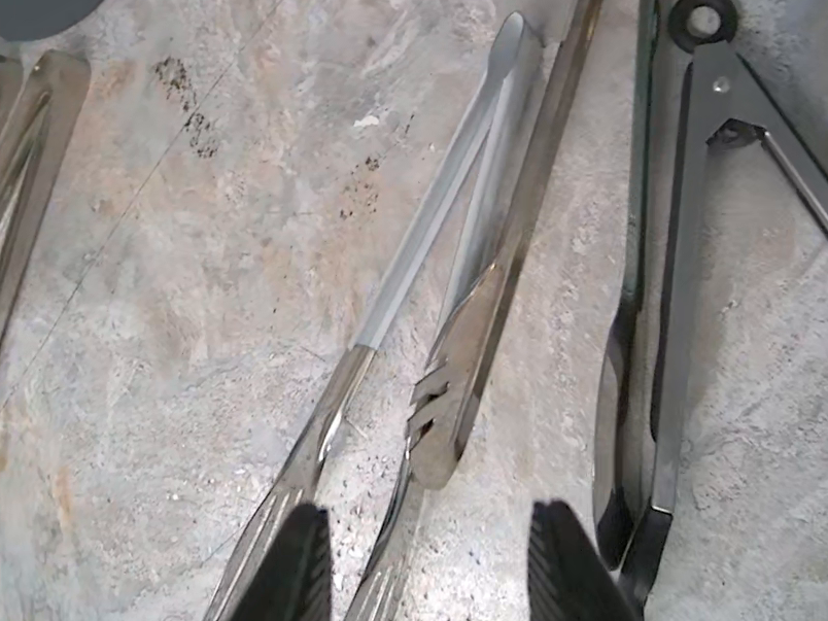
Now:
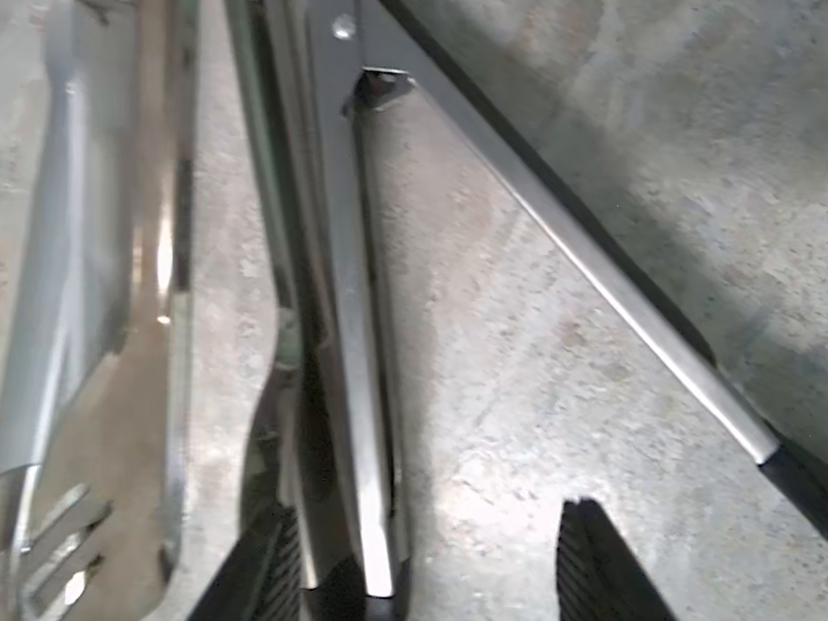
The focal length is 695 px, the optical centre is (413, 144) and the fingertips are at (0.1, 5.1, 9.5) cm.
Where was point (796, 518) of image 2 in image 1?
out of view
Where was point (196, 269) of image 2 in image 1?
[536, 237]
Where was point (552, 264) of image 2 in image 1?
out of view
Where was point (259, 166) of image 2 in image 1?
[629, 170]
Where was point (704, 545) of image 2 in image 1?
out of view
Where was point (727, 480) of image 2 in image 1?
out of view
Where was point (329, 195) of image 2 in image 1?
[670, 204]
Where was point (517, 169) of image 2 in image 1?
out of view
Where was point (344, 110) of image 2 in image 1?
[706, 144]
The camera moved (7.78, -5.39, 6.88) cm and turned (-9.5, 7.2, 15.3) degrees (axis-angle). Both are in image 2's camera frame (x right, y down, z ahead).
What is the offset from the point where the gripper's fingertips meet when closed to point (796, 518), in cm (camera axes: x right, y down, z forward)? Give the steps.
In image 1: out of view, so can't triangulate
Depth by eye ~ 16.9 cm
Right of the camera ~ 9.3 cm
Down from the camera ~ 8.5 cm
Offset = (right, down, depth) - fingertips = (9.3, 8.5, 16.9) - (0.1, 5.1, 9.5) = (9.2, 3.4, 7.4) cm
Would the fingertips close on that exact spot? no
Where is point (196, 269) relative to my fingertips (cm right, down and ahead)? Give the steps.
In image 1: (536, 237)
Lens distortion: small
Corrected for the turn = (536, 237) rotated by (9.5, -7.2, -15.3) degrees = (452, 98)
Shift in x = 452 - 196 = 256 px
Pixels from centre = 452 - 413 = 39 px
Depth = (focal length * move right - pixels from centre * move ahead) / shift = (695 * 7.78 - 39 * 6.88) / 256 = (5407.1 - 268.32) / 256 = 5138.78 / 256 = 20.1 cm
Right of the camera ~ -6.3 cm
Down from the camera ~ 3.4 cm
Offset = (right, down, depth) - fingertips = (-6.3, 3.4, 20.1) - (0.1, 5.1, 9.5) = (-6.4, -1.7, 10.6) cm
Would the fingertips close on that exact spot? no
